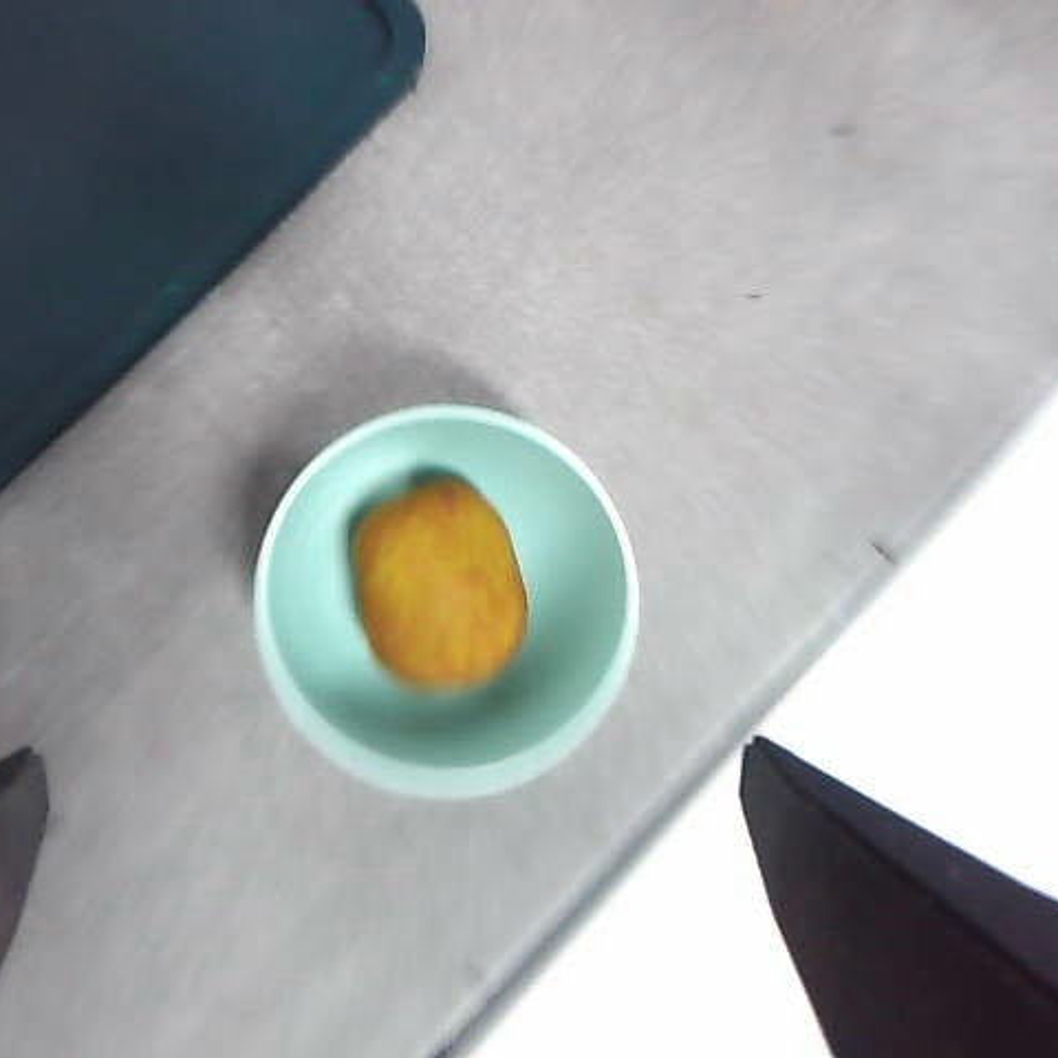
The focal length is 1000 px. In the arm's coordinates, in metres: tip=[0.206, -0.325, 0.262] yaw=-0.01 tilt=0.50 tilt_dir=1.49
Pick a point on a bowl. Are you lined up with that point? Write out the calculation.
Bowl: pixel (305, 664)
Going straight down, the gripper lands at: (381, 708)
Gap right in the image ≈ -0.025 m
Gap up in the image ≈ 0.015 m
Image right, in the arm's axes = (cos(yaw), sin(yaw)) = (cos(-0.01), sin(-0.01)) = (1.000, -0.010)
Image up, in the arm's axes = (-sin(yaw), cos(yaw)) = (0.010, 1.000)
Move = gap right * image right + gap up * image up = -0.025 * (1.000, -0.010) + 0.015 * (0.010, 1.000) = (-0.025, 0.015) m
New position = tip + move = (0.206, -0.325) + (-0.025, 0.015) = (0.181, -0.310) m
Distance to move = sqrt((-0.025)^2 + 0.015^2) = 0.029 m
Lined up (within 0.02 m)? 0.029 >= 0.02, so no
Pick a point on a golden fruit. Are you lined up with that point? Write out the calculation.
Golden fruit: pixel (441, 583)
Going straight down, the gripper lands at: (381, 708)
Gap right in the image ≈ 0.020 m
Gap up in the image ≈ 0.040 m
Image right, in the arm's axes = (cos(yaw), sin(yaw)) = (cos(-0.01), sin(-0.01)) = (1.000, -0.010)
Image up, in the arm's axes = (-sin(yaw), cos(yaw)) = (0.010, 1.000)
Move = gap right * image right + gap up * image up = 0.020 * (1.000, -0.010) + 0.040 * (0.010, 1.000) = (0.020, 0.040) m
New position = tip + move = (0.206, -0.325) + (0.020, 0.040) = (0.226, -0.285) m
Distance to move = sqrt(0.020^2 + 0.040^2) = 0.045 m
Lined up (within 0.02 m)? 0.045 >= 0.02, so no
